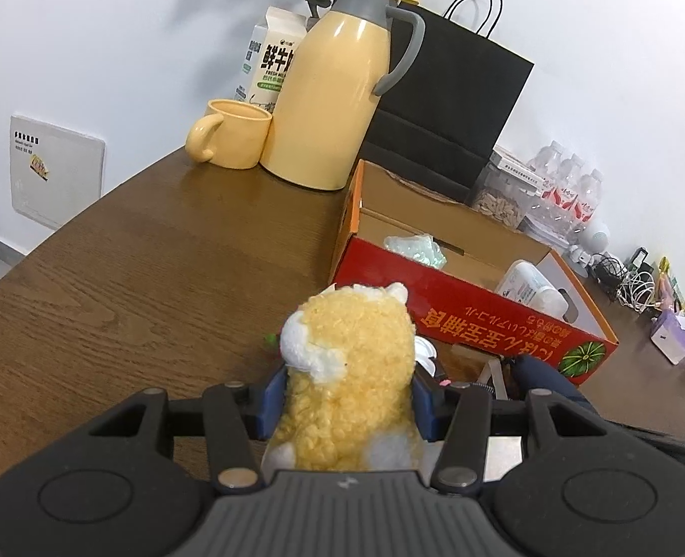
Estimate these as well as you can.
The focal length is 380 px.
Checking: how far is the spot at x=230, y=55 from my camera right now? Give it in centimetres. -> Close to 64.9 centimetres.
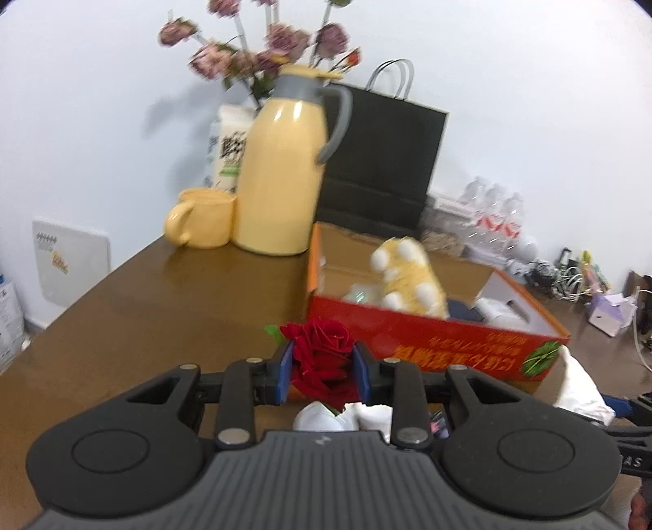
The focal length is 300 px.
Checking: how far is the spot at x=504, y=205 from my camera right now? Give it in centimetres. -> Close to 69.0 centimetres.
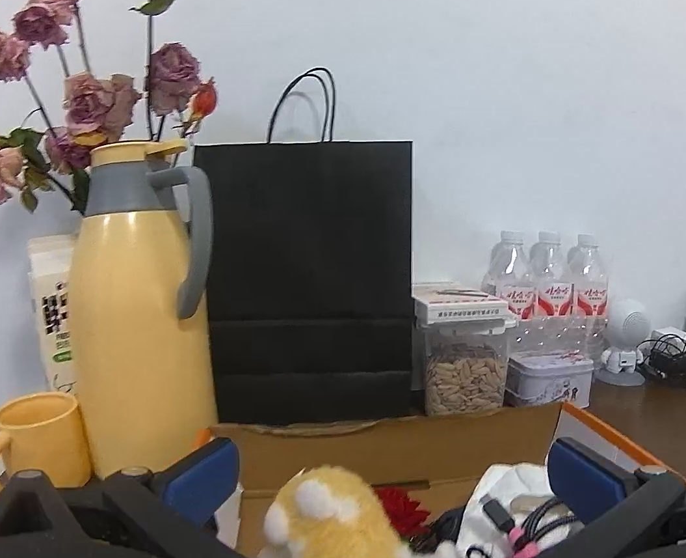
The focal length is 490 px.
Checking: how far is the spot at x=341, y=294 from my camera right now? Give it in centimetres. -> Close to 54.9 centimetres.
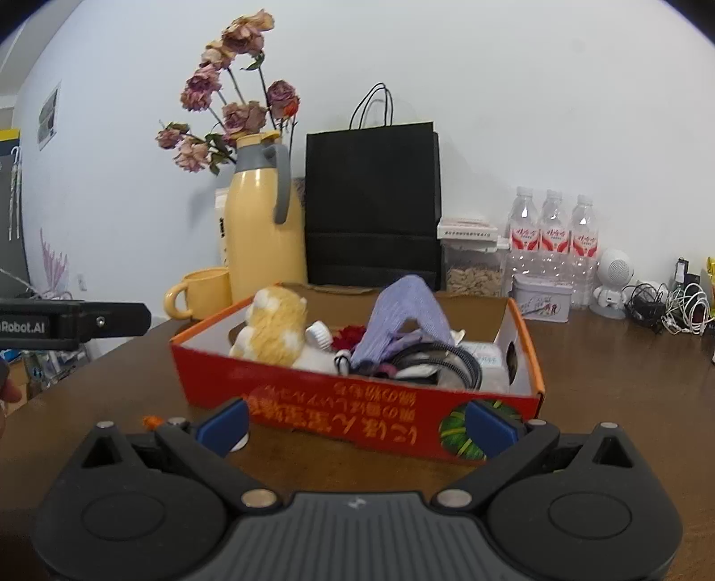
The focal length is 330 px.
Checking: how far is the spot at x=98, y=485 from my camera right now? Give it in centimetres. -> Close to 4.7 centimetres.
